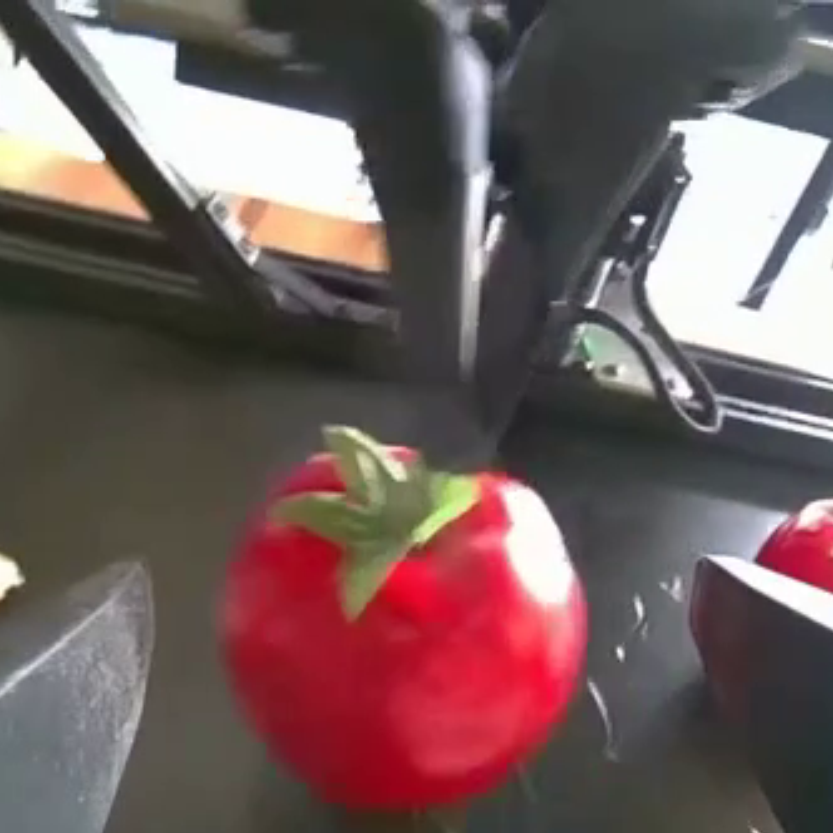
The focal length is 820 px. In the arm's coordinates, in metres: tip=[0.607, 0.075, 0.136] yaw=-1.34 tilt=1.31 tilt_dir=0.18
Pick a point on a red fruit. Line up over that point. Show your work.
Red fruit: pixel (405, 603)
Where the gripper would land: (368, 786)
Error right in the image ≈ 0.001 m
Error up in the image ≈ 0.018 m
Image right, in the arm's axes = (cos(yaw), sin(yaw)) = (cos(-1.34), sin(-1.34)) = (0.229, -0.973)
Image up, in the arm's axes = (-sin(yaw), cos(yaw)) = (0.973, 0.229)
Move = error right · image right + error up · image up = 0.001 · (0.229, -0.973) + 0.018 · (0.973, 0.229) = (0.018, 0.003) m
Target = tip + move = (0.607, 0.075) + (0.018, 0.003) = (0.625, 0.078) m
Distance to move = √(0.018² + 0.003²) = 0.018 m
Lined up before moving (within 0.02 m)? 0.018 < 0.02, so yes
